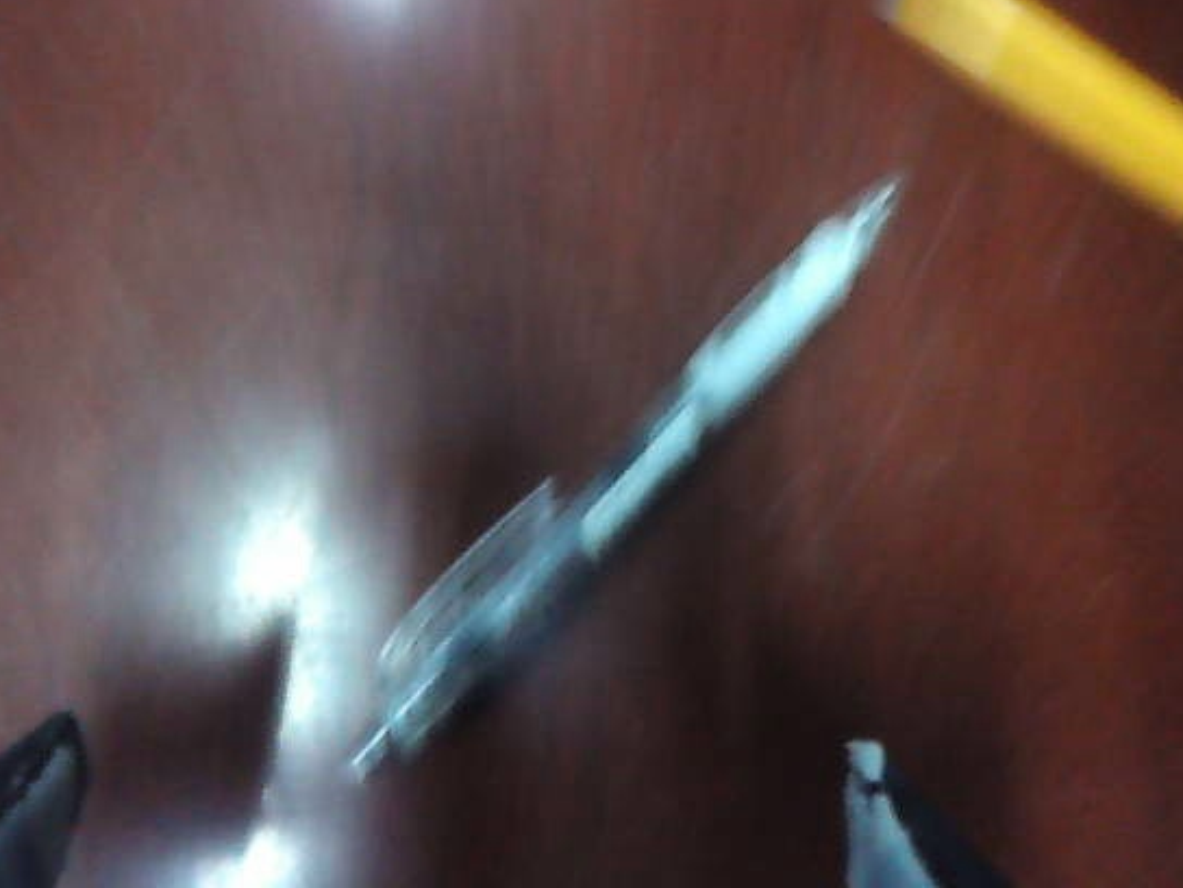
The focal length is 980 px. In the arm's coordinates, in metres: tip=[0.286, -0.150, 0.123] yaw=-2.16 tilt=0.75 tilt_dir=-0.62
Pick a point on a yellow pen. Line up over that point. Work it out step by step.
Yellow pen: at (1062, 83)
Spot straight below the gripper: (489, 695)
Gap right in the image ≈ 0.112 m
Gap up in the image ≈ 0.121 m
Image right, in the arm's axes = (cos(yaw), sin(yaw)) = (cos(-2.16), sin(-2.16)) = (-0.556, -0.831)
Image up, in the arm's axes = (-sin(yaw), cos(yaw)) = (0.831, -0.556)
Move = gap right * image right + gap up * image up = 0.112 * (-0.556, -0.831) + 0.121 * (0.831, -0.556) = (0.038, -0.160) m
New position = tip + move = (0.286, -0.150) + (0.038, -0.160) = (0.324, -0.310) m
Distance to move = sqrt(0.038^2 + (-0.160)^2) = 0.164 m
Lined up already (within 0.02 m)? 0.164 >= 0.02, so no
